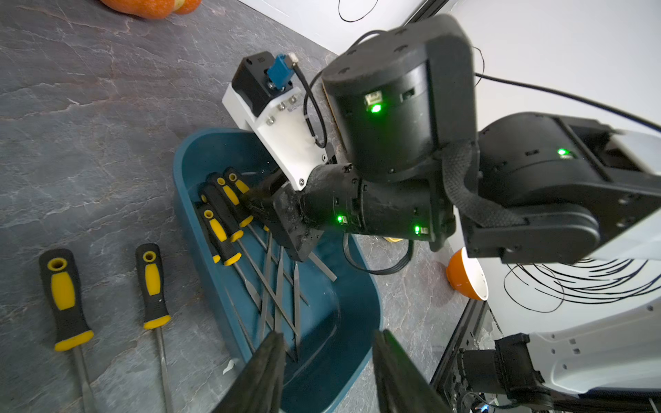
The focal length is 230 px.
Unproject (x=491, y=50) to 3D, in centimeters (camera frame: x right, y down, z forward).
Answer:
(42.9, -39.1, 60.6)

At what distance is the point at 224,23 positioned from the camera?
37.9 centimetres

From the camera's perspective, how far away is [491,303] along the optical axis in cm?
67.4

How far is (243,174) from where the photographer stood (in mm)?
282

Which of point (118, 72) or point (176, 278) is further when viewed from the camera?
point (118, 72)

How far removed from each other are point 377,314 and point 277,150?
0.20 metres

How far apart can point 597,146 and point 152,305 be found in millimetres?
308

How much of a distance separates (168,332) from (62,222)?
4.30 inches

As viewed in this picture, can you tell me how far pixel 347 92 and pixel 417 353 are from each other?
0.41m

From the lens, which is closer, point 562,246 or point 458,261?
point 562,246

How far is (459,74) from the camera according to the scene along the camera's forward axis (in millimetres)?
100

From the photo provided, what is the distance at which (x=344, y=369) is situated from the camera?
0.22m

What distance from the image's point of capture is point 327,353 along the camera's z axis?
0.26 metres

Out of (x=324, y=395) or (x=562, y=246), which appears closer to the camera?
(x=562, y=246)

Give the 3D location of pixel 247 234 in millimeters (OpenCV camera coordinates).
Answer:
(-91, 27, 260)

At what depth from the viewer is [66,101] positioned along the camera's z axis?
20.0cm

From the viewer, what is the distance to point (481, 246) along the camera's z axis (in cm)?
13.3
